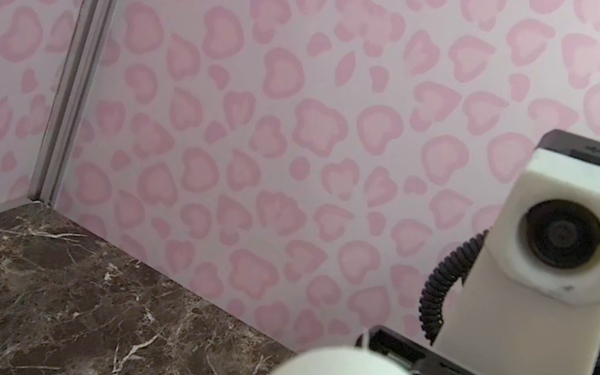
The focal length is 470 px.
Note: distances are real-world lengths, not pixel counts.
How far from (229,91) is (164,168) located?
0.551ft

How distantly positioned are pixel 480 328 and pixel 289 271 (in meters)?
0.653

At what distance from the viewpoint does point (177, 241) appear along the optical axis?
82.9cm

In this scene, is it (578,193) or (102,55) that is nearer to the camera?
(578,193)

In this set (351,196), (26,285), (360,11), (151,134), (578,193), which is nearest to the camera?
(578,193)

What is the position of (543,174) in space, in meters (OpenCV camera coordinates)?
(0.065, -0.003, 0.120)

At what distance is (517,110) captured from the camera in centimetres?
67.5

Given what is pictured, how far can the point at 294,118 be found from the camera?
747 millimetres

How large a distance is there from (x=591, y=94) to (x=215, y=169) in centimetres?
58.2

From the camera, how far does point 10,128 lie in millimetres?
725

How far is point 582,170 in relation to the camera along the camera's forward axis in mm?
123

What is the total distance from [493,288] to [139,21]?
0.743 meters

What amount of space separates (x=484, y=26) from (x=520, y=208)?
61.7 centimetres

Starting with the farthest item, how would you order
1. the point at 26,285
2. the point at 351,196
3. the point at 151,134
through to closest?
the point at 151,134 > the point at 351,196 > the point at 26,285

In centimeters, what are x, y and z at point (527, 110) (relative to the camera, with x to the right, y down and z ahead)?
(33.7, -10.5, 67.2)

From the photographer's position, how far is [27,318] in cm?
57.6

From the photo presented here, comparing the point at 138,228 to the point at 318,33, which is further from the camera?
the point at 138,228

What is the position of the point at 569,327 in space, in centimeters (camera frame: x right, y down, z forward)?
(8.3, 4.0, 13.6)

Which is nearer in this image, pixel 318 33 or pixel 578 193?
pixel 578 193

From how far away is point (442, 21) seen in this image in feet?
2.213

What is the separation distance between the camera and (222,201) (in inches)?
31.41

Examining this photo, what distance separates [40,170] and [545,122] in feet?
2.632

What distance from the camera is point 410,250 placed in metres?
0.748
